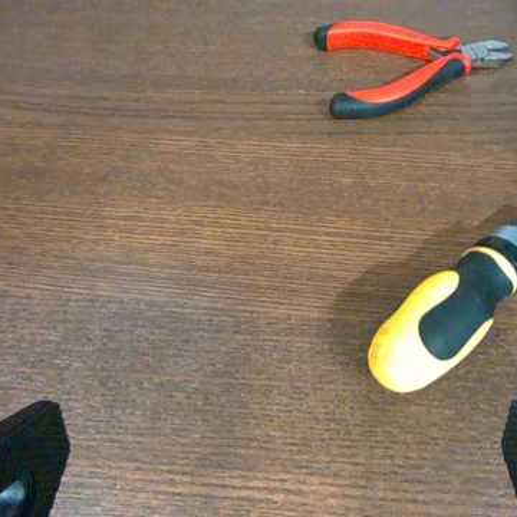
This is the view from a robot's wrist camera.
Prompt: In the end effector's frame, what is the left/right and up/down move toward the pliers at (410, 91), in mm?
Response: 64 mm to the right and 44 mm up.

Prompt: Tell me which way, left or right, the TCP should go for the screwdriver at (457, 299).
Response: Right.

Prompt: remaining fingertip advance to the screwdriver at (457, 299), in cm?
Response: 7.4 cm.

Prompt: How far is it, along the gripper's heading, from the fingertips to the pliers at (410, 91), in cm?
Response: 18.6 cm.

